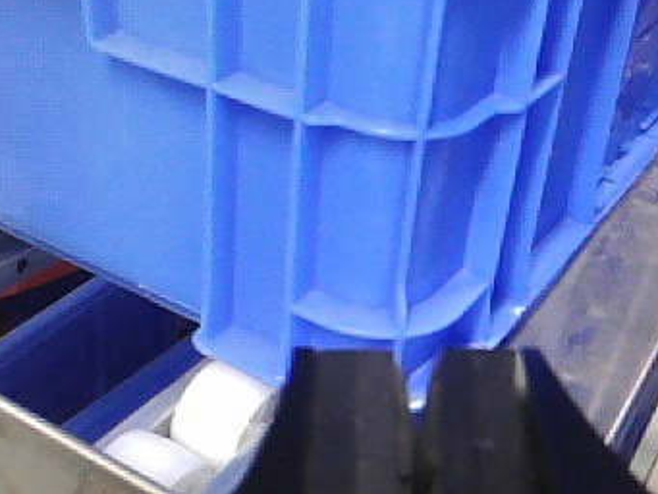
Is the surface at 506,284 nearer to the camera than the surface at 363,369, or the other way round?
Answer: the surface at 363,369
Which is closer to the camera if you compare the surface at 381,485 and the surface at 427,317?
Answer: the surface at 381,485
The surface at 12,448 — depth (inches)?
Answer: 9.3 inches
What is the depth value of the surface at 620,193 (inches)?
Answer: 14.0 inches
How far is the surface at 564,338 away from the surface at 12,448 (inches)?
Answer: 5.9 inches
If I'm looking through this camera, how far away is the surface at 564,338 (inches)?
Answer: 11.1 inches
In the actual world, the surface at 381,485 is how far from the surface at 363,369 (inches)?
Answer: 0.8 inches
distance the surface at 427,317 and the surface at 506,284
Report lengths in inches.
Answer: 1.9 inches
